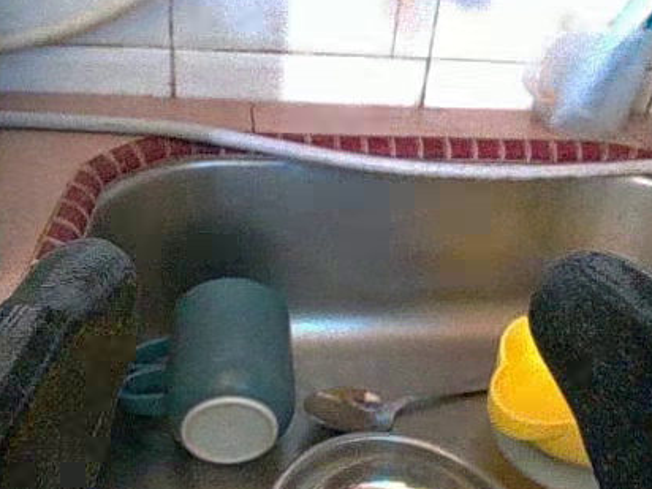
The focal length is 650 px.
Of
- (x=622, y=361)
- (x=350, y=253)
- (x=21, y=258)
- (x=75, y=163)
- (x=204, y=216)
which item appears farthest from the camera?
(x=350, y=253)

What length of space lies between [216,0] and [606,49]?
0.264 meters

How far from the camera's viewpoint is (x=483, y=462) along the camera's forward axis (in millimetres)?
411

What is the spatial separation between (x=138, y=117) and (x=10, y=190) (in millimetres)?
122

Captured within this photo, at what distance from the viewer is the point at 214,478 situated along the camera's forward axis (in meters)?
0.364

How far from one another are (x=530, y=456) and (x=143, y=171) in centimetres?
28.8

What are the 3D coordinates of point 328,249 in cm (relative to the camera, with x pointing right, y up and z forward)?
(0.1, -0.3, 44.6)

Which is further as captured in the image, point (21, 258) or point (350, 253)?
point (350, 253)

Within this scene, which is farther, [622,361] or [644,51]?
[644,51]

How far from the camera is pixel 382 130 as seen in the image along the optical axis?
0.450 m

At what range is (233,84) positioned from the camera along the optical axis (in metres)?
0.463

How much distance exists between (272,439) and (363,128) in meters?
0.218

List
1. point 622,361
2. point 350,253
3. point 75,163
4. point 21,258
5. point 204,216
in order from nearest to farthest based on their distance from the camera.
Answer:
point 622,361, point 21,258, point 75,163, point 204,216, point 350,253

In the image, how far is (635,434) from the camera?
7.9 centimetres

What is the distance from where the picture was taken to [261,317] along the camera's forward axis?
0.396m

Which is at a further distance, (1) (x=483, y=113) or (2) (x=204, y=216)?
(1) (x=483, y=113)

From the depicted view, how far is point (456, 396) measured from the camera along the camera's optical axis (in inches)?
17.77

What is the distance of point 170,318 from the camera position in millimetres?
406

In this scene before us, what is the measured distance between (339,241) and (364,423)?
4.78 inches

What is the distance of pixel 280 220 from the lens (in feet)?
1.404

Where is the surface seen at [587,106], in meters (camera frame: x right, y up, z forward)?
(0.181, 0.096, 0.448)

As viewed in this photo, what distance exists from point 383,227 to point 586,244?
0.148 metres

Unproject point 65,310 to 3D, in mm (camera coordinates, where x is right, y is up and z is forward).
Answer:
(-31, -8, 75)
